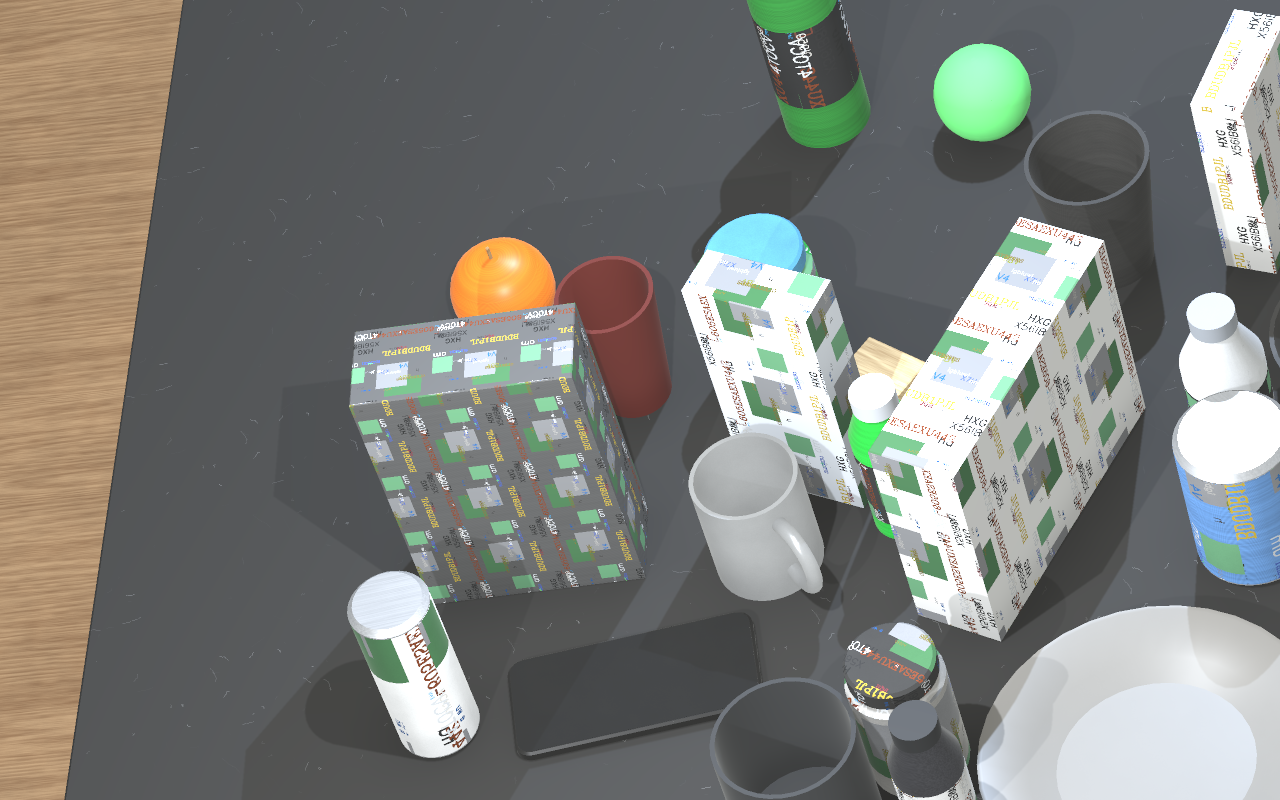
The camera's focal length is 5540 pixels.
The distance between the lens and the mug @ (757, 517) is 3.47 metres.
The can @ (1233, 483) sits 3.37 metres from the camera.
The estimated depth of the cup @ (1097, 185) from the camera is 3.64 metres.
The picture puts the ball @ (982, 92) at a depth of 3.69 metres.
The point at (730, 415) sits 3.55 metres from the camera.
